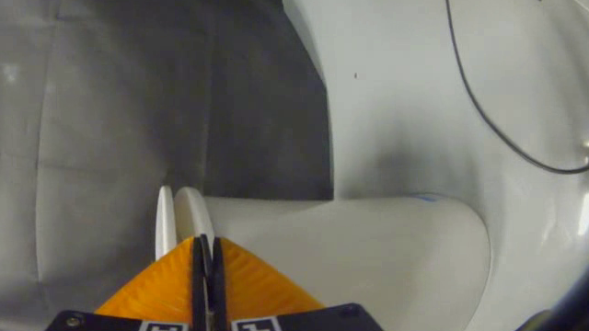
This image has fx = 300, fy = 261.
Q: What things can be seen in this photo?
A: A gripper with orange and black fingers, a smooth white rounded object, a glossy white surface, a thin dark cable and a grey area with faint lines are in view.
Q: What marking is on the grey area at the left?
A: Faint lines or creases
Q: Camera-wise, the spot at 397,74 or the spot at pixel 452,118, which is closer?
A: The spot at pixel 452,118 sits closer.
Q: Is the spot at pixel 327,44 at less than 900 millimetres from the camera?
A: Yes.
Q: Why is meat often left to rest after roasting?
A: Resting helps the meat keep more of its juices when it is cut.
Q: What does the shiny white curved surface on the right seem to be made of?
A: It seems to be made of smooth, glossy plastic or ceramic.
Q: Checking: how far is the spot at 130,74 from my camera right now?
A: Its depth is about 439 millimetres.
